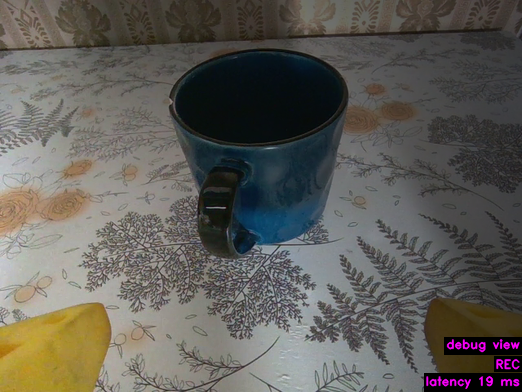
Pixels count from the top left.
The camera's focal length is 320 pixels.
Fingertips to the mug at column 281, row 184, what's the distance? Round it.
approx. 7 cm
